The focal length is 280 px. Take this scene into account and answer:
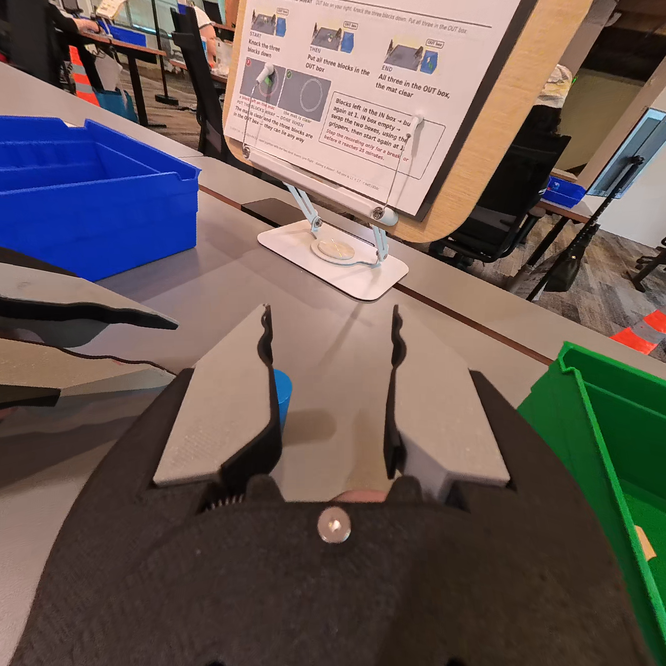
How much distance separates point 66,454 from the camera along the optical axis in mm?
183

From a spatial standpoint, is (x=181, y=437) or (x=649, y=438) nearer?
(x=181, y=437)

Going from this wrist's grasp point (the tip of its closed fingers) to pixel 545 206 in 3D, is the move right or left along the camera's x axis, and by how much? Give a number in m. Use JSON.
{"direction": "right", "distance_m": 1.254}

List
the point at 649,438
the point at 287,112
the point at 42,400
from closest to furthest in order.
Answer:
the point at 42,400
the point at 649,438
the point at 287,112

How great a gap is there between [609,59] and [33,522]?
27.597 feet

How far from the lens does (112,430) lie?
0.200m

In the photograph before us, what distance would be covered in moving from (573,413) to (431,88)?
0.291 m

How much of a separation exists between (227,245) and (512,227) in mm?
1717

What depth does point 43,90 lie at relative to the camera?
2.774 feet

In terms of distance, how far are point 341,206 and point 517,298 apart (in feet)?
1.232

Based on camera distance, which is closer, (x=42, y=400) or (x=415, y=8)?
(x=42, y=400)

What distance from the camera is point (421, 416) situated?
7.5 cm

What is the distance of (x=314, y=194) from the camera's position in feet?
1.081

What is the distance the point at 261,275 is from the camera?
38.2cm

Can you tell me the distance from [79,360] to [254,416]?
13.9cm

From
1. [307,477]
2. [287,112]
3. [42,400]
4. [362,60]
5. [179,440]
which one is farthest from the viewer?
[287,112]

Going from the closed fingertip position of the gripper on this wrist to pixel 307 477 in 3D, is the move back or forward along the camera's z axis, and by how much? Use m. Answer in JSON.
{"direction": "forward", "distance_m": 0.052}

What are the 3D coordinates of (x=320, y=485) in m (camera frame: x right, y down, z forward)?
(-0.009, 0.111, 0.203)

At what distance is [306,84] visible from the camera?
0.996ft

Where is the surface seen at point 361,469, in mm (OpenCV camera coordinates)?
(23, 106, 217)

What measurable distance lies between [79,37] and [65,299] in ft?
15.745

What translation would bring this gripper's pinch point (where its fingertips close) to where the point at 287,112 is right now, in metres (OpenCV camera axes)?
(-0.052, -0.239, 0.168)

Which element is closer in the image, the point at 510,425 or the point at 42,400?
the point at 510,425

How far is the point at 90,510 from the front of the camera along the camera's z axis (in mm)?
55

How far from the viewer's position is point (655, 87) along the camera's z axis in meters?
4.294

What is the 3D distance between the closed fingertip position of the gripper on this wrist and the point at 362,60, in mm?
280

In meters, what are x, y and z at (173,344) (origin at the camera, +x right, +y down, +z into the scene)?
(-0.152, 0.011, 0.266)
